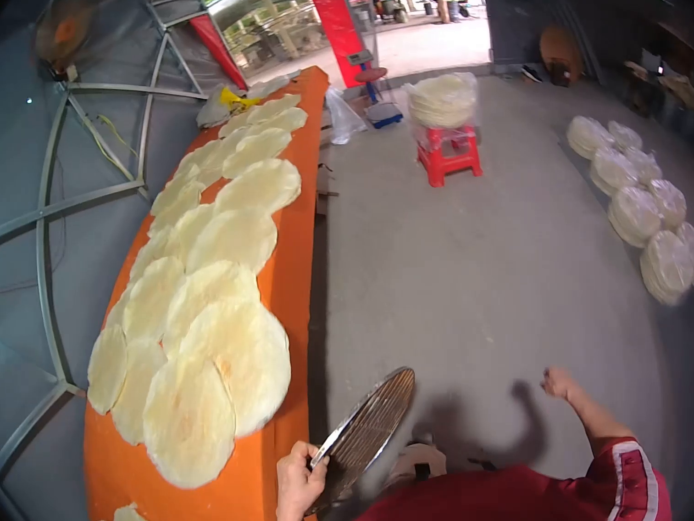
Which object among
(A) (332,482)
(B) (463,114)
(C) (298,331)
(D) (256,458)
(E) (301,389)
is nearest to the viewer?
(A) (332,482)

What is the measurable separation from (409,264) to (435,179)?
0.66m

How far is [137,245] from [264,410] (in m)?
1.17

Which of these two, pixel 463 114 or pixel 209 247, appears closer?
pixel 209 247

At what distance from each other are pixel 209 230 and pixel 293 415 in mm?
687

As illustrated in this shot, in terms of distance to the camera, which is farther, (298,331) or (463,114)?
(463,114)

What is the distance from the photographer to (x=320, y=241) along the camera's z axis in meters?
1.78

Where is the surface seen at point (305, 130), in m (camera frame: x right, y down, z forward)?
(-0.200, -0.612, 1.218)

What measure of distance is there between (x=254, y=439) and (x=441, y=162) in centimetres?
171.2

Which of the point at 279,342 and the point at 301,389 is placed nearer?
the point at 279,342

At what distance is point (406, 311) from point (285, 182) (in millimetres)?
776

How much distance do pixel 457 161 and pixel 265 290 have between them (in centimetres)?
145.6

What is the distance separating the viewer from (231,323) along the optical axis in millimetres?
681

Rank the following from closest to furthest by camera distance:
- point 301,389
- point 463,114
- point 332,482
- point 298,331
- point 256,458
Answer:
point 332,482 → point 256,458 → point 301,389 → point 298,331 → point 463,114

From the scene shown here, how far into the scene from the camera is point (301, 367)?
77.8 centimetres

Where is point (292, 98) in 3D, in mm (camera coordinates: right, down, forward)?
(-338, -985, 1494)

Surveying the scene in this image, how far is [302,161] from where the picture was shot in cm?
108.7

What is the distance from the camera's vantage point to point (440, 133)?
1.43 m

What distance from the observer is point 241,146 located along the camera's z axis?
125.4 cm

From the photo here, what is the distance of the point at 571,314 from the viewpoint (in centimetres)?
99.7

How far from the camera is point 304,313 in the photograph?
89.6 cm

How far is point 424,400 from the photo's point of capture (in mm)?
1032

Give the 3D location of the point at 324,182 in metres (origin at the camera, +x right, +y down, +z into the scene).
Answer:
(-0.175, -0.600, 2.125)
